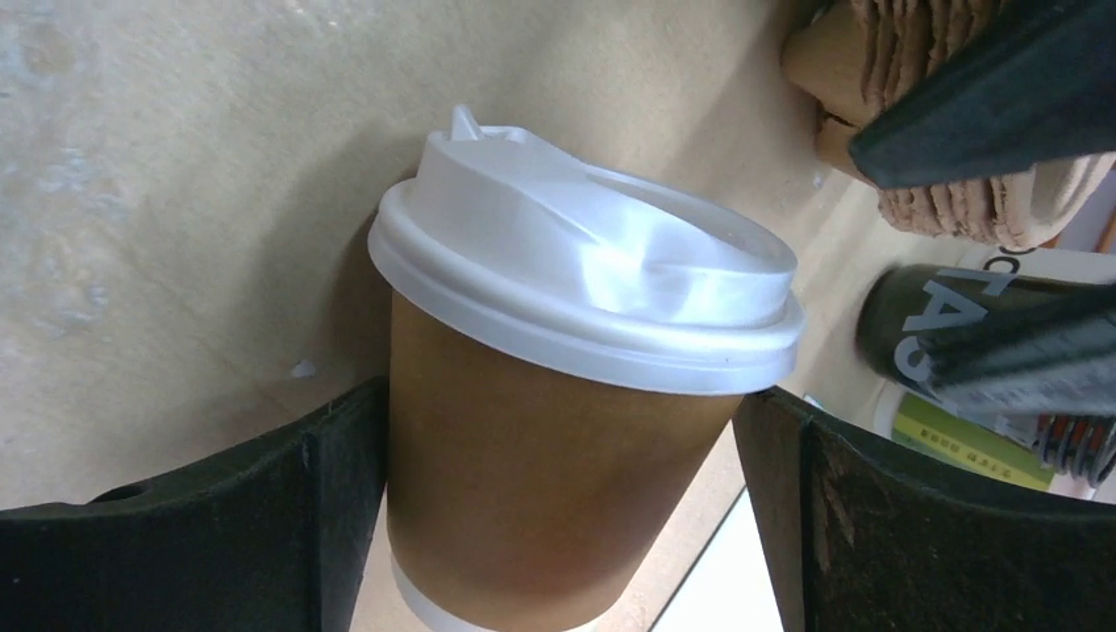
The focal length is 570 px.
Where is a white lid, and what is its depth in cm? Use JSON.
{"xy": [592, 285], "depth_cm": 9.0}
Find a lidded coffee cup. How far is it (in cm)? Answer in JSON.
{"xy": [553, 500], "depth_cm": 10.8}
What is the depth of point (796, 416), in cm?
10.9
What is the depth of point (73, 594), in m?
0.055
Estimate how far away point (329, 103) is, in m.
0.124
